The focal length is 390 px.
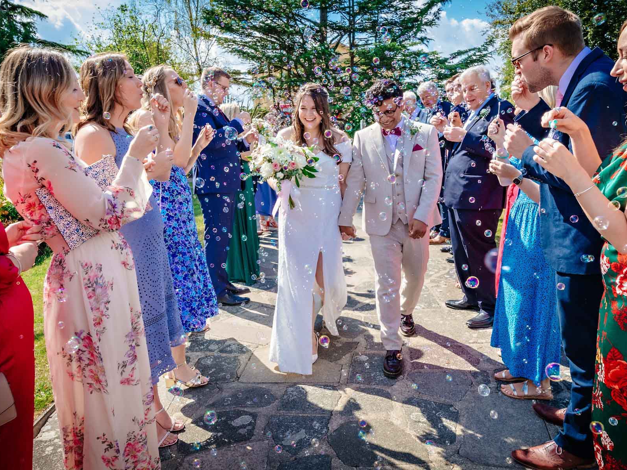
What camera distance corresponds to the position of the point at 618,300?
5.56ft

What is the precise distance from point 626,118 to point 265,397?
316cm

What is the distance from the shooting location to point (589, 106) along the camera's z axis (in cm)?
202

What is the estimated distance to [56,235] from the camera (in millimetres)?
2103

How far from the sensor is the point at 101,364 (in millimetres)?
2177

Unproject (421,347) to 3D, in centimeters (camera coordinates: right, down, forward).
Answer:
(113, 116, 399)

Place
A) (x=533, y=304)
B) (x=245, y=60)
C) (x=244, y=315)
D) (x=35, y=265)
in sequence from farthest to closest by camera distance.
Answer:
1. (x=245, y=60)
2. (x=35, y=265)
3. (x=244, y=315)
4. (x=533, y=304)

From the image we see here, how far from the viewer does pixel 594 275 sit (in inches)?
81.2

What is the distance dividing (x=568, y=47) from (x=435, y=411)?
2641 mm

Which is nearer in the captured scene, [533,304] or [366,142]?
[533,304]

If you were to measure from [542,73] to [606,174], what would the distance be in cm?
89

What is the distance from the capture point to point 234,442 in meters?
2.79

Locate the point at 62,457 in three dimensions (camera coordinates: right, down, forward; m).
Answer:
(-1.70, 1.51, 2.72)

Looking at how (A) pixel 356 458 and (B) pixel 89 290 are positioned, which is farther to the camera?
(A) pixel 356 458

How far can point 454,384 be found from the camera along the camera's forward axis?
3330 millimetres

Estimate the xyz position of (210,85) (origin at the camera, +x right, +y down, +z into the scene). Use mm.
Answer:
(-1324, -1938, 5089)

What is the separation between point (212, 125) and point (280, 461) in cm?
396

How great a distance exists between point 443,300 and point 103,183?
4185 millimetres

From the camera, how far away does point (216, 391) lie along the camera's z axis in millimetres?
3425

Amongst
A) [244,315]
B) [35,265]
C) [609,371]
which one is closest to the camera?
[609,371]

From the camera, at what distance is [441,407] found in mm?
3032

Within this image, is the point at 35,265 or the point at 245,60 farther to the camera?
the point at 245,60

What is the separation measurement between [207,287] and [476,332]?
9.69 ft
